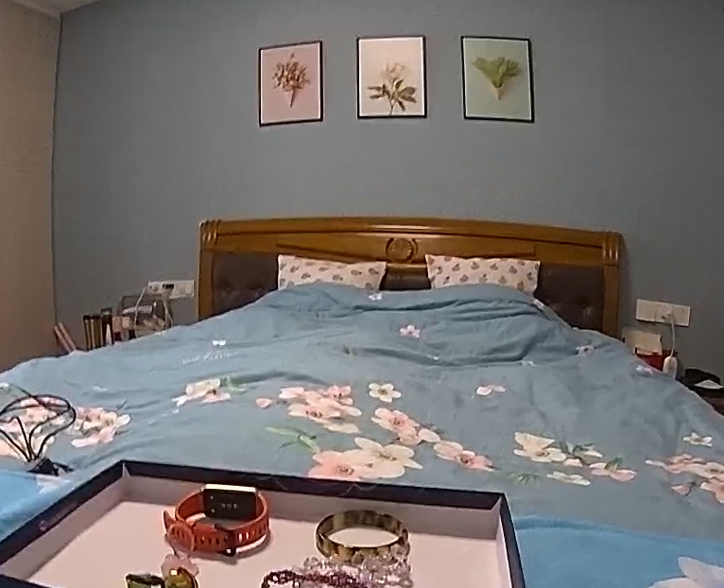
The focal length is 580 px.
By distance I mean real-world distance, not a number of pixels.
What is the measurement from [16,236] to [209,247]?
102.8 centimetres

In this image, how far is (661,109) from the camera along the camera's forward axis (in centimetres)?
222.5

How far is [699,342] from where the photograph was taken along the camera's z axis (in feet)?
7.37

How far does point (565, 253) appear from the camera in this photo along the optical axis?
88.94 inches

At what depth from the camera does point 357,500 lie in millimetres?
393

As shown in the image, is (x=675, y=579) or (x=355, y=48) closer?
(x=675, y=579)

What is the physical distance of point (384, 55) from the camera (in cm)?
244.8

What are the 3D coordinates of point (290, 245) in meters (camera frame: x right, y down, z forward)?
(-0.299, -0.213, 2.477)

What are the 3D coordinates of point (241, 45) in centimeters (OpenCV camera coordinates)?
(-53.4, -121.6, 256.7)

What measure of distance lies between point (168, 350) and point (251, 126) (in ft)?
4.73

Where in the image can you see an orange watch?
(216, 521)

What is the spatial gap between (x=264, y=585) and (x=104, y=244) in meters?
2.81

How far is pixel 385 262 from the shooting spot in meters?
2.36

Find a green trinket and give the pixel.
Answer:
(175,585)

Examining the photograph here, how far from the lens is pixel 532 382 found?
1.28 metres

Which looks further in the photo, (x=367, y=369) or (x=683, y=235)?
(x=683, y=235)

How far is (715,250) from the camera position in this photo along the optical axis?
221.0 cm

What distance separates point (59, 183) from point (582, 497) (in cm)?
300.5

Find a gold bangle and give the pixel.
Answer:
(362, 536)

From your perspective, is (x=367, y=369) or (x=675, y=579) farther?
(x=367, y=369)
